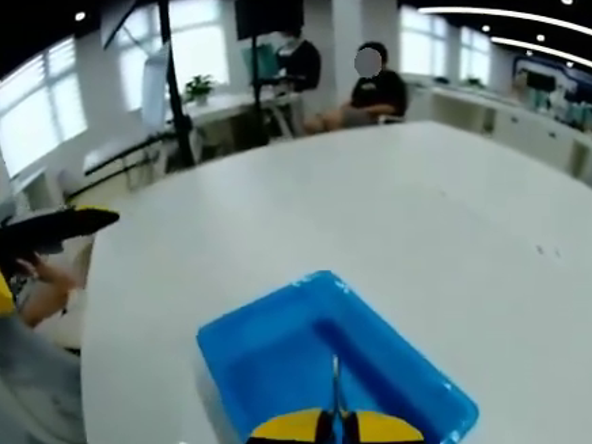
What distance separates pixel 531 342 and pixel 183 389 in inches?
13.22

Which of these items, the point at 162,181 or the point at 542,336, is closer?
the point at 542,336

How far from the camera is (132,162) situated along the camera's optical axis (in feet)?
11.268

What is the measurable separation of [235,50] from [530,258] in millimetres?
4282

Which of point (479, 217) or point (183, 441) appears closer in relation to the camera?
point (183, 441)

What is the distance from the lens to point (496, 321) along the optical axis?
226 mm

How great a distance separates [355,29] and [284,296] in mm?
3953

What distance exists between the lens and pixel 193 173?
2.262 ft

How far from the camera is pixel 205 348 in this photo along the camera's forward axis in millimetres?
186

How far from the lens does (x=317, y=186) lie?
0.526 meters

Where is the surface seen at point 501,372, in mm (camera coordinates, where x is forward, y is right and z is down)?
(177, 178, 126)

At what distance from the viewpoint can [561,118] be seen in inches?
120.90

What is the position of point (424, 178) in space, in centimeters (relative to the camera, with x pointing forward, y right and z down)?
(53.3, 25.2, -9.4)

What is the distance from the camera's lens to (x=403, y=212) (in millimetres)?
421

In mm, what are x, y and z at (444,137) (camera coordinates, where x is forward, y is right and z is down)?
(826, 469, -294)

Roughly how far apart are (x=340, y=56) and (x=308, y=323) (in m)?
4.153

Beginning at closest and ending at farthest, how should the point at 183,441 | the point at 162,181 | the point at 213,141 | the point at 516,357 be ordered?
the point at 183,441 → the point at 516,357 → the point at 162,181 → the point at 213,141

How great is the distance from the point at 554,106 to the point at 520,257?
211.14 inches

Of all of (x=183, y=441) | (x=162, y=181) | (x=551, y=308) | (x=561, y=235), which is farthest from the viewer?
(x=162, y=181)

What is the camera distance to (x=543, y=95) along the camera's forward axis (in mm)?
3187

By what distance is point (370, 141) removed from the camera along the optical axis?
77.5 cm

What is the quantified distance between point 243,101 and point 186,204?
1933 millimetres

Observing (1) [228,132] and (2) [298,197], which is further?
(1) [228,132]
